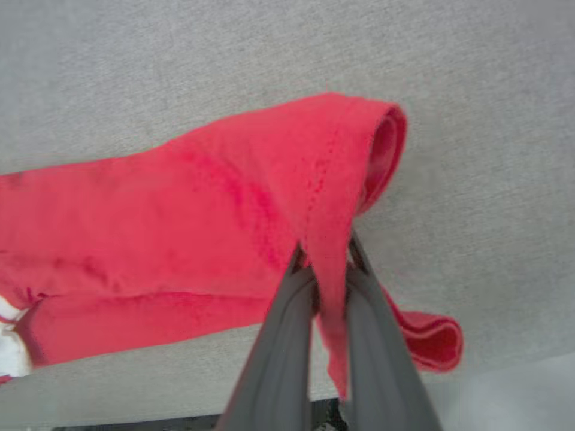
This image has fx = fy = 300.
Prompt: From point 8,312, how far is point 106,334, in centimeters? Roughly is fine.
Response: 7 cm

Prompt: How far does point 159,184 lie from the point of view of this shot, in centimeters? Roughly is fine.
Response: 20 cm

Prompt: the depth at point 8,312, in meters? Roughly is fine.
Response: 0.23 m

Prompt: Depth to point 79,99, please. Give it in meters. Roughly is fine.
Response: 0.23 m

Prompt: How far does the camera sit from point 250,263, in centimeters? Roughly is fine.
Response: 18 cm

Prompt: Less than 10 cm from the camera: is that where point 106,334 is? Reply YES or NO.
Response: NO

